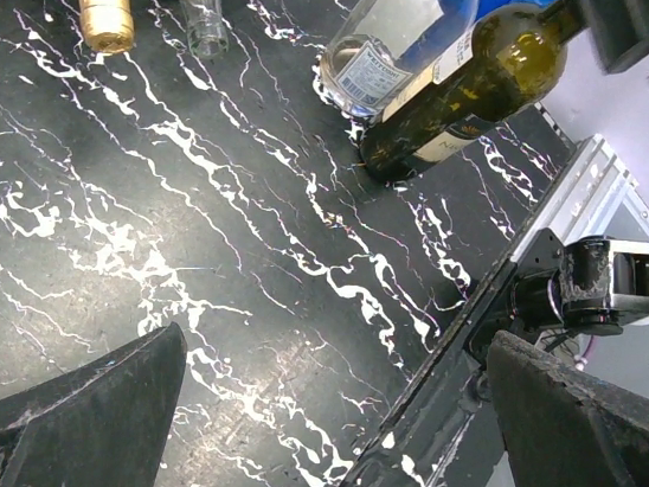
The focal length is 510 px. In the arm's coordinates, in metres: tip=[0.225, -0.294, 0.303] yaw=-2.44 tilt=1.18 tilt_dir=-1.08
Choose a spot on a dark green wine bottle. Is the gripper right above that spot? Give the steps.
Dark green wine bottle: pixel (494, 74)
Spot straight below the gripper: (165, 377)
Offset right in the picture ≈ 0.176 m
Offset up in the picture ≈ 0.208 m
Picture right, in the arm's axes = (cos(yaw), sin(yaw)) = (cos(-2.44), sin(-2.44)) = (-0.764, -0.645)
Picture up, in the arm's axes = (-sin(yaw), cos(yaw)) = (0.645, -0.764)
Move = offset right × picture right + offset up × picture up = 0.176 × (-0.764, -0.645) + 0.208 × (0.645, -0.764) = (0.000, -0.272) m
New position = tip + move = (0.225, -0.294) + (0.000, -0.272) = (0.225, -0.566) m
Length of the move = √(0.000² + (-0.272)²) = 0.272 m
Lined up (within 0.02 m)? 0.272 ≥ 0.02, so no
